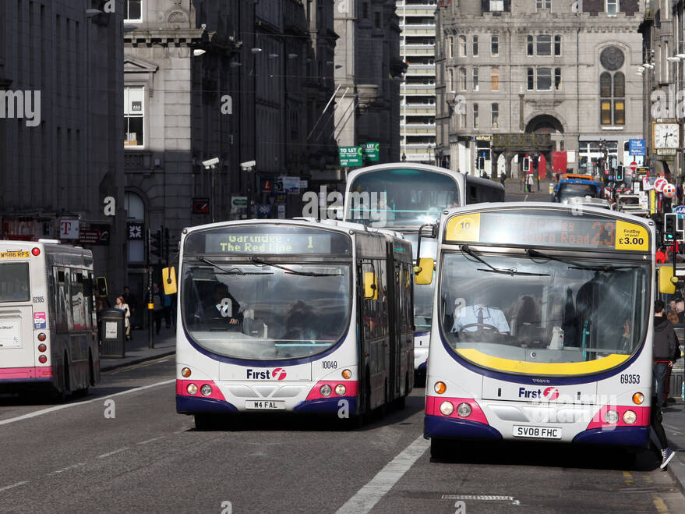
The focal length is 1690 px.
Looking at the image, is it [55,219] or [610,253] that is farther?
[55,219]

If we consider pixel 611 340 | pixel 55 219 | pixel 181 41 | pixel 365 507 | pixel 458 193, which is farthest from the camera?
pixel 181 41

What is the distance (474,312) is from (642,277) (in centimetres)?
191

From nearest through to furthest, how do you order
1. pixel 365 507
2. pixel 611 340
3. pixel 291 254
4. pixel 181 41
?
pixel 365 507, pixel 611 340, pixel 291 254, pixel 181 41

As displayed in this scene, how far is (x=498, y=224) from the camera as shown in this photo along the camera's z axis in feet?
62.6

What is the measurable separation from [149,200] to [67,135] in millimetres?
14885

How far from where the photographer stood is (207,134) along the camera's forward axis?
74216mm

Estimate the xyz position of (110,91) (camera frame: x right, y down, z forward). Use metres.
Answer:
(-8.36, -5.95, 60.62)

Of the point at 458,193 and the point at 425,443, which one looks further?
the point at 458,193

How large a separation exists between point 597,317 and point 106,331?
27.3 metres

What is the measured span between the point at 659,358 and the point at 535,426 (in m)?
6.33

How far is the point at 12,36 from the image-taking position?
48.3 metres

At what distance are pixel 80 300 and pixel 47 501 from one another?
16700mm

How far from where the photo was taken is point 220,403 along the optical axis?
21518 mm

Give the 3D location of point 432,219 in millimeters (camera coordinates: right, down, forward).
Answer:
(1848, -771, 34743)

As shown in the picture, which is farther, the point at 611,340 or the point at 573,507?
the point at 611,340

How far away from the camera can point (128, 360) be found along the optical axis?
143 ft

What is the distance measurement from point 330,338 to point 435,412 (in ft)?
11.6

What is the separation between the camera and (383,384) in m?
24.5

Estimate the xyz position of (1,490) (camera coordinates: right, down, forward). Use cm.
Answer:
(-309, 212, 1528)

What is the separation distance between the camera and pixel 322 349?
2170 cm

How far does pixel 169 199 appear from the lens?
70.1 m

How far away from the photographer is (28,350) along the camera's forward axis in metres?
27.8
